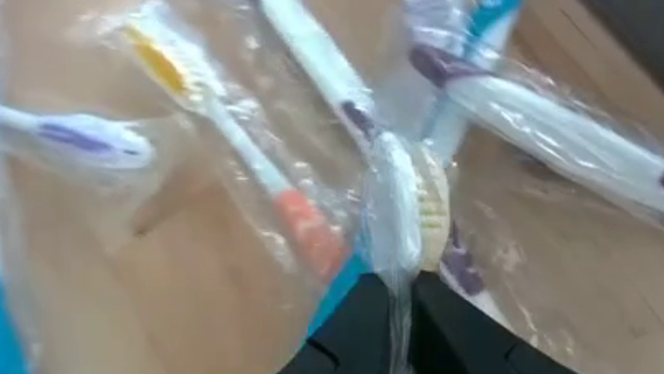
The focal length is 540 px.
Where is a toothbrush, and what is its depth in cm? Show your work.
Location: (175, 63)
Edge pixels: (136, 15), (340, 259)
Size in pixels = √((340 - 136)² + (259 - 15)²) = 318 px
Real size ≈ 9.4 cm
Distance from the camera = focal length × real size / size in pixels = 540 × 9.4 / 318 = 16.0 cm
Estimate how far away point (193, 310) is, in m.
0.149
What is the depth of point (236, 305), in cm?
14.8
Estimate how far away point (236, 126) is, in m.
0.152
